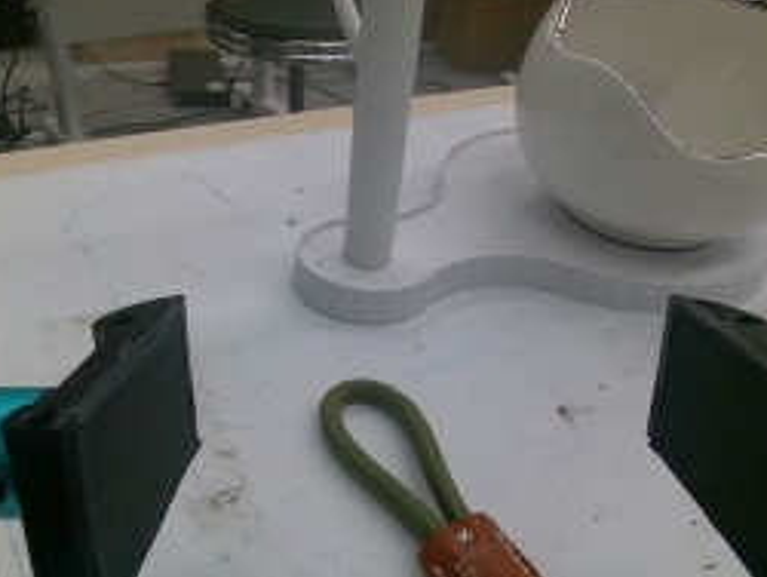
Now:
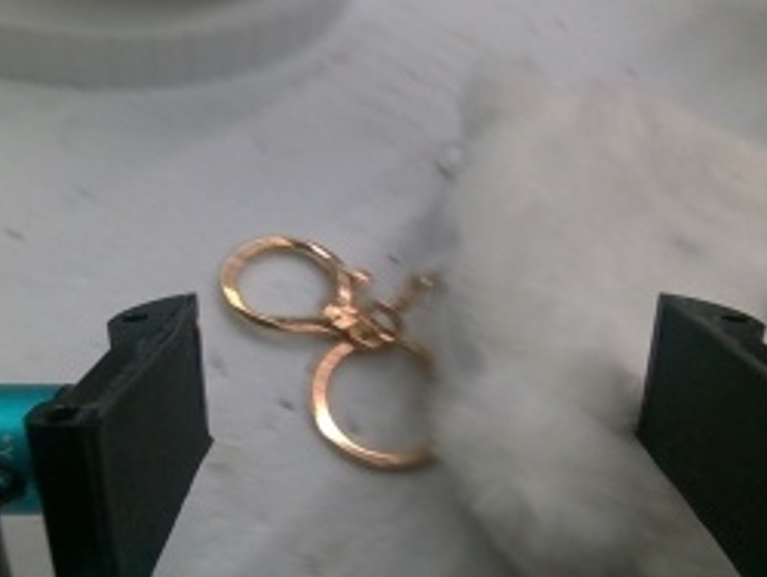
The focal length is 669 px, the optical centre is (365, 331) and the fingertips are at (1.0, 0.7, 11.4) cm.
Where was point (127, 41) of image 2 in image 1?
[646, 285]
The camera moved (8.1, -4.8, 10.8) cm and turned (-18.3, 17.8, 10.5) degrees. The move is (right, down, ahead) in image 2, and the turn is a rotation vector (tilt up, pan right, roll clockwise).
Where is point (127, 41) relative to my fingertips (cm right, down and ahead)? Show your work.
Same point in image 1: (646, 285)
Lens distortion: small
Corrected for the turn = (646, 285) rotated by (18.3, -17.8, -10.5) degrees = (403, 36)
Shift in x = 403 - 127 = 276 px
Pixels from centre = 403 - 365 = 38 px
Depth = (focal length · move right - pixels from centre · move ahead) / shift = (669 · 8.1 - 38 · 10.8) / 276 = (5418.9 - 410.4) / 276 = 5008.5 / 276 = 18.1 cm
Right of the camera = (x - centre x) · depth / focal length = (127 - 365) · 18.1 / 669 = -6.4 cm
Down from the camera = (y - centre y) · depth / focal length = (41 - 331) · 18.1 / 669 = -7.8 cm
Offset = (right, down, depth) - fingertips = (-6.4, -7.8, 18.1) - (1.0, 0.7, 11.4) = (-7.4, -8.5, 6.7) cm
Between the fingers? no
